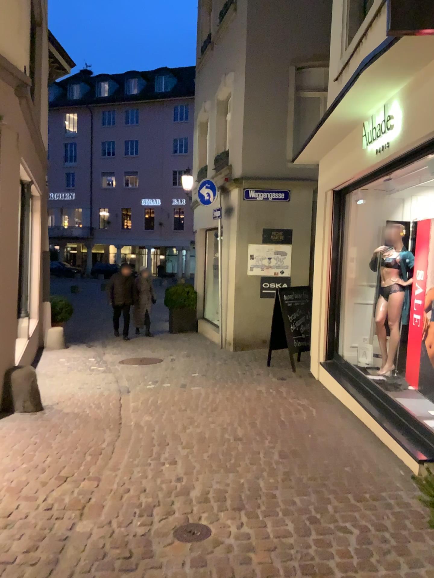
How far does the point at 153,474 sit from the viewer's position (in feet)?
11.0

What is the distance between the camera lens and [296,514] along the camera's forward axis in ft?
9.04

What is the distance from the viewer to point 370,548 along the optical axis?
2414mm

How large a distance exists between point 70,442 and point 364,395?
293 centimetres

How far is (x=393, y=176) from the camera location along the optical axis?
4.72 m

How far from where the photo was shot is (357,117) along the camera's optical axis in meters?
4.36

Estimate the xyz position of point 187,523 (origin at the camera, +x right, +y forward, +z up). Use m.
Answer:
(-0.16, 2.67, -1.34)

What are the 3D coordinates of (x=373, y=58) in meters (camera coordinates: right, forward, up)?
(1.01, 3.11, 1.44)

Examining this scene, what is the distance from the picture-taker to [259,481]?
3.23 meters

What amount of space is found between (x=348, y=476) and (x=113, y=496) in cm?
157

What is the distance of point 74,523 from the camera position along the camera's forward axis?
265 cm

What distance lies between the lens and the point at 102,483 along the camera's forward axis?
3.19 meters

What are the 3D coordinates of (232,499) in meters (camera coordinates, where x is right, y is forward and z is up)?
(0.10, 2.96, -1.33)

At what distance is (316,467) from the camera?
3.46m
